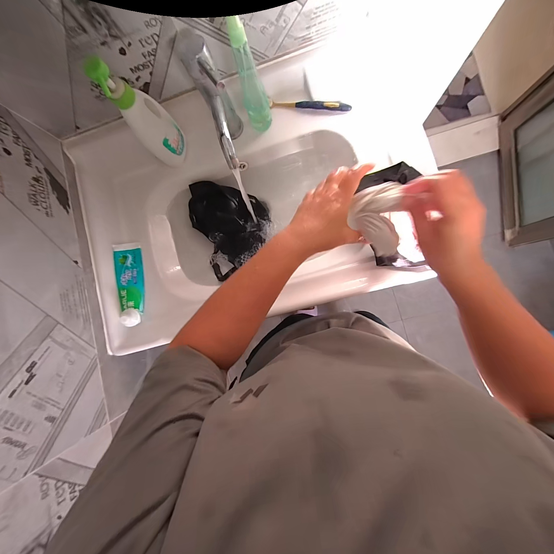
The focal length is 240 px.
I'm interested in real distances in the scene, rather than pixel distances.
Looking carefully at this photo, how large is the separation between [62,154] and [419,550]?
762 mm

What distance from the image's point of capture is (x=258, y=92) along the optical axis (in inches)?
17.24

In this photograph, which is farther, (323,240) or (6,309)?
(6,309)

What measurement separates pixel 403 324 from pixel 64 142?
4.534 feet

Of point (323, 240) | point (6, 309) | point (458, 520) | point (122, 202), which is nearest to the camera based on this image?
point (458, 520)

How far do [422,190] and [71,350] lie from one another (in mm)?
593

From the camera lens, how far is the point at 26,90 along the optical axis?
0.409 meters

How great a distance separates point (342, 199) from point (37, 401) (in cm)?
52.7

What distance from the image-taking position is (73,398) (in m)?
0.409

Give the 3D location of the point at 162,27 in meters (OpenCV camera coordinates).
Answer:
(-0.175, -0.383, 0.370)

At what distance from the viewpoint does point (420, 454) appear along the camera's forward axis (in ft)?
0.510

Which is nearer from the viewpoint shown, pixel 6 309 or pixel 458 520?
pixel 458 520

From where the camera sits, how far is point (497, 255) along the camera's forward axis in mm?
1191

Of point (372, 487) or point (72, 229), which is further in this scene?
point (72, 229)

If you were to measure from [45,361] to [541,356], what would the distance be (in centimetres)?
65.8

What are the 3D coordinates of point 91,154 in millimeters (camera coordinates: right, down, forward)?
(-396, -263, 515)

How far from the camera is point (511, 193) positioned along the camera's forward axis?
1102 millimetres

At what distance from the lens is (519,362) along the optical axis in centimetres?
26.4

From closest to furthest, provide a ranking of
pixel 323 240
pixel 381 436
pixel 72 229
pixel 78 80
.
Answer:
pixel 381 436, pixel 323 240, pixel 78 80, pixel 72 229

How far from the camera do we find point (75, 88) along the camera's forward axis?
1.379 ft

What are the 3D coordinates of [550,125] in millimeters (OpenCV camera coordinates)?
(1084, -601, 956)

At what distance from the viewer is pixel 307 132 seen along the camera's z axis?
519 mm

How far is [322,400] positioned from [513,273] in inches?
57.27
